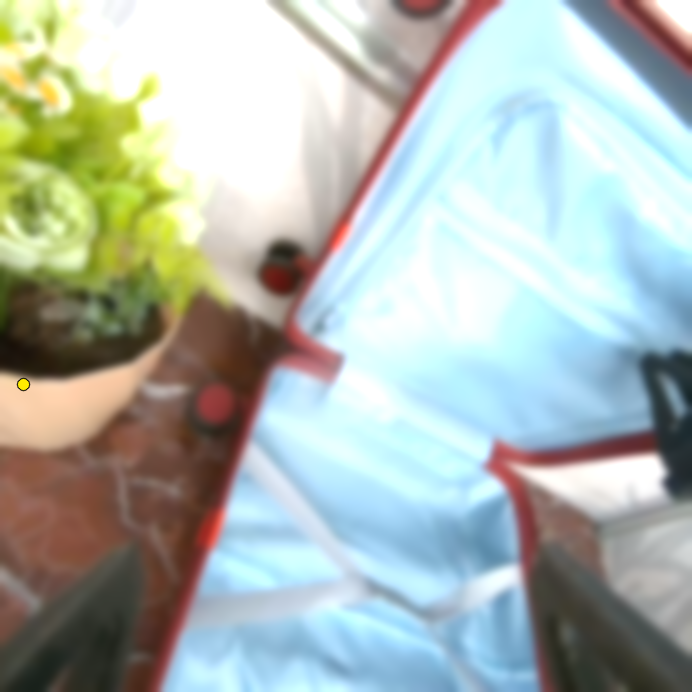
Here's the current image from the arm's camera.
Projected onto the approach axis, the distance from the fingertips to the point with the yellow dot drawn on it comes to 15 cm.
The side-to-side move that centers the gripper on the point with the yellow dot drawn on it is 20 cm left.
